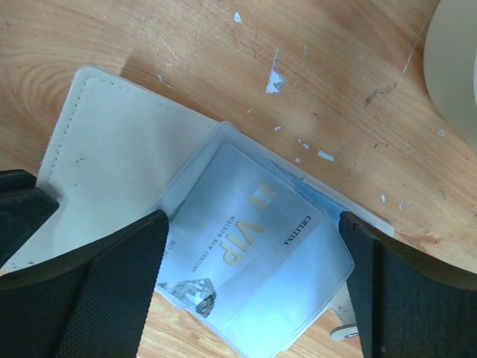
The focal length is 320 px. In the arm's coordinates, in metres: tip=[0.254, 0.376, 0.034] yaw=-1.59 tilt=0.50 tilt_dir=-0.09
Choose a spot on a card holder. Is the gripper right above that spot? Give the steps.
Card holder: at (109, 142)
Spot straight below the gripper: (252, 219)
Gap right in the image ≈ -0.055 m
Gap up in the image ≈ 0.040 m
Image right, in the arm's axes = (cos(yaw), sin(yaw)) = (cos(-1.59), sin(-1.59)) = (-0.019, -1.000)
Image up, in the arm's axes = (-sin(yaw), cos(yaw)) = (1.000, -0.019)
Move = gap right · image right + gap up · image up = -0.055 · (-0.019, -1.000) + 0.040 · (1.000, -0.019) = (0.041, 0.054) m
New position = tip + move = (0.254, 0.376) + (0.041, 0.054) = (0.295, 0.430) m
Length of the move = √(0.041² + 0.054²) = 0.068 m
Lined up (within 0.02 m)? 0.068 ≥ 0.02, so no
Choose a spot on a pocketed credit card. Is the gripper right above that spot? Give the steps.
Pocketed credit card: at (250, 250)
Spot straight below the gripper: (252, 219)
Gap right in the image ≈ -0.001 m
Gap up in the image ≈ -0.011 m
Image right, in the arm's axes = (cos(yaw), sin(yaw)) = (cos(-1.59), sin(-1.59)) = (-0.019, -1.000)
Image up, in the arm's axes = (-sin(yaw), cos(yaw)) = (1.000, -0.019)
Move = gap right · image right + gap up · image up = -0.001 · (-0.019, -1.000) + (-0.011) · (1.000, -0.019) = (-0.011, 0.001) m
New position = tip + move = (0.254, 0.376) + (-0.011, 0.001) = (0.243, 0.377) m
Length of the move = √((-0.011)² + 0.001²) = 0.011 m
Lined up (within 0.02 m)? 0.011 < 0.02, so yes
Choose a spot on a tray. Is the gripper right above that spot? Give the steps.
Tray: at (459, 98)
Spot straight below the gripper: (252, 219)
Gap right in the image ≈ 0.070 m
Gap up in the image ≈ 0.058 m
Image right, in the arm's axes = (cos(yaw), sin(yaw)) = (cos(-1.59), sin(-1.59)) = (-0.019, -1.000)
Image up, in the arm's axes = (-sin(yaw), cos(yaw)) = (1.000, -0.019)
Move = gap right · image right + gap up · image up = 0.070 · (-0.019, -1.000) + 0.058 · (1.000, -0.019) = (0.057, -0.071) m
New position = tip + move = (0.254, 0.376) + (0.057, -0.071) = (0.311, 0.305) m
Length of the move = √(0.057² + (-0.071)²) = 0.091 m
Lined up (within 0.02 m)? 0.091 ≥ 0.02, so no
